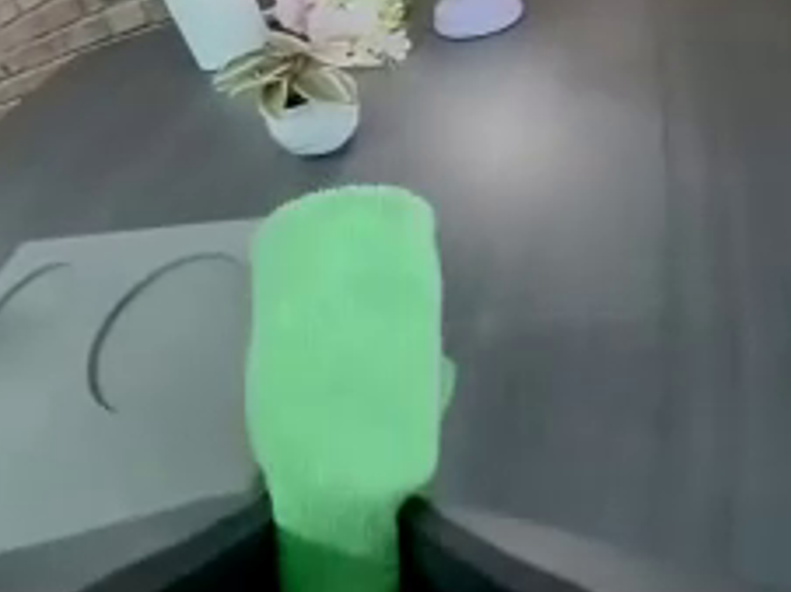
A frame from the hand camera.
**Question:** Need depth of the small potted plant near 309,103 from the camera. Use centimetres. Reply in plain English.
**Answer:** From the lens, the small potted plant near 309,103 is about 31.7 cm away.

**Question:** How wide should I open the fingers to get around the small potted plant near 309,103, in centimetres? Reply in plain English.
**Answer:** The width across the small potted plant near 309,103 works out to 5.1 cm.

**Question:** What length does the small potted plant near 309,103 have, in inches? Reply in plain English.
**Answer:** End to end, the small potted plant near 309,103 spans about 3.1 in.

